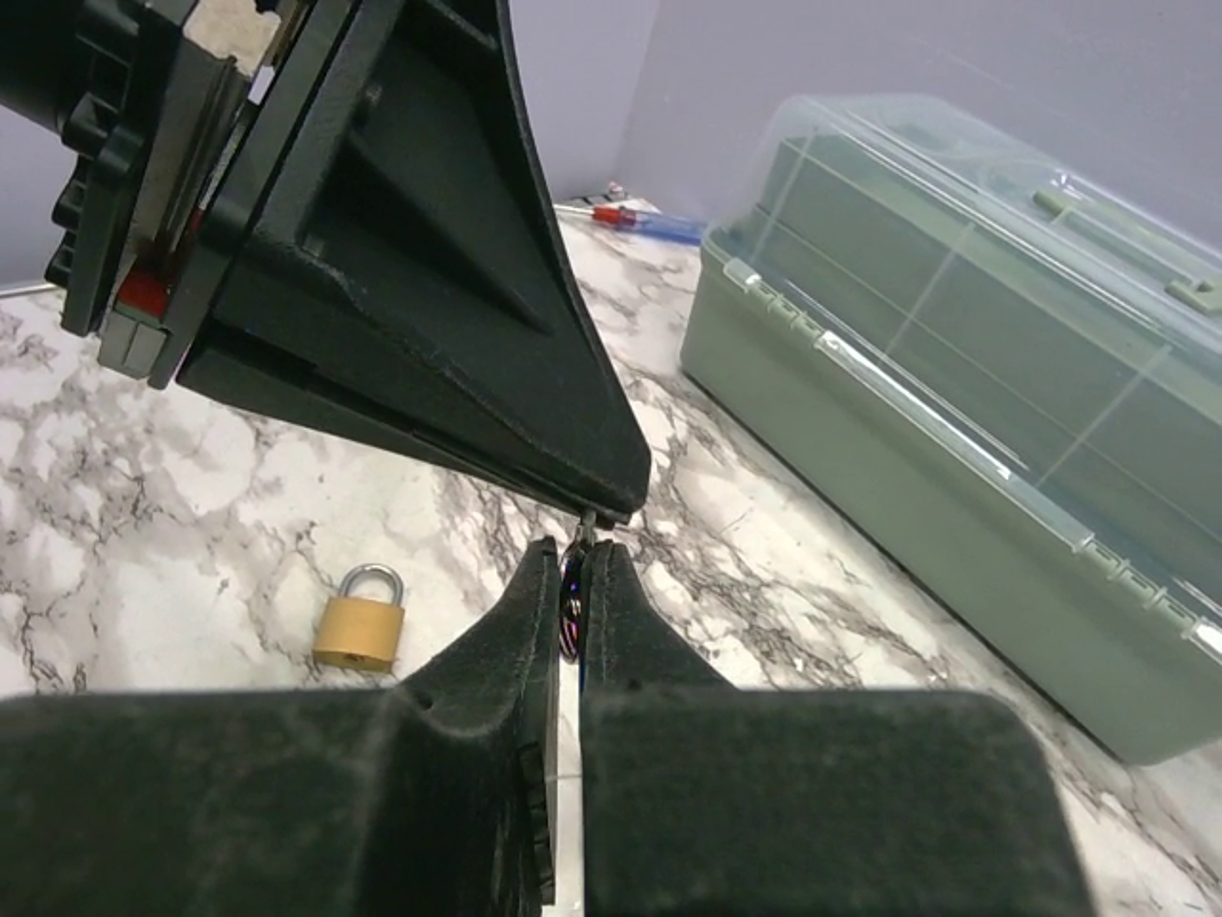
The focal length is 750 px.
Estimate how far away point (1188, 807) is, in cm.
42.2
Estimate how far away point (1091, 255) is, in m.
0.383
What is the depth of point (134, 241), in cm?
10.0
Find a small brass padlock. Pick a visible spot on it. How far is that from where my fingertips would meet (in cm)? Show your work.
Where the fingertips would meet: pixel (587, 562), depth ~ 14.9 cm
Small brass padlock: pixel (358, 631), depth ~ 34.8 cm
Ahead = object depth - fingertip depth = 34.8 - 14.9 = 19.9 cm
Right of the fingertips ~ -11.5 cm
Down from the fingertips ~ 5.9 cm
Distance = sqrt(ahead**2 + right**2 + down**2) = sqrt(19.9**2 + (-11.5)**2 + 5.9**2) = 23.7 cm
